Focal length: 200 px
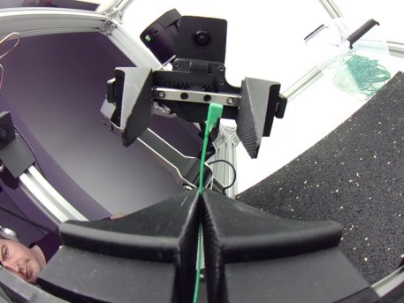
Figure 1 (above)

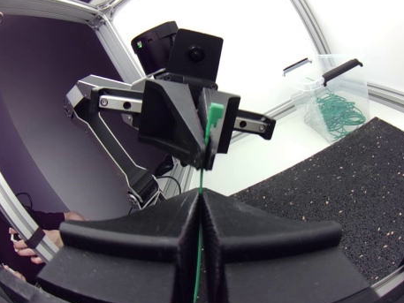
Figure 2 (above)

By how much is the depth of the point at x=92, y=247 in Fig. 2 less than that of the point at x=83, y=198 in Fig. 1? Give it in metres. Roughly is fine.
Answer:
1.27 metres
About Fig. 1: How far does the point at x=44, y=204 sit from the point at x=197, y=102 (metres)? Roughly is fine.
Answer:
0.23 metres
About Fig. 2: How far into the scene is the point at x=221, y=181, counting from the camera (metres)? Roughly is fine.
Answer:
0.60 metres
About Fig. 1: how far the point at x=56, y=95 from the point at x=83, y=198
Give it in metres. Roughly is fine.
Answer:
0.98 metres
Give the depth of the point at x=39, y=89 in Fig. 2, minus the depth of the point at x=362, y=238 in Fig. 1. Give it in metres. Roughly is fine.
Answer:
1.07 metres
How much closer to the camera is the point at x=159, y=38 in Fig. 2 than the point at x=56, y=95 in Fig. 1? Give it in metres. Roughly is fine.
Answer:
1.24 metres
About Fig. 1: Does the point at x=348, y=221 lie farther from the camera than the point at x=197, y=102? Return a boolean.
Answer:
True
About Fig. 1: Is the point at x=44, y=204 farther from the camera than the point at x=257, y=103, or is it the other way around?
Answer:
The point at x=44, y=204
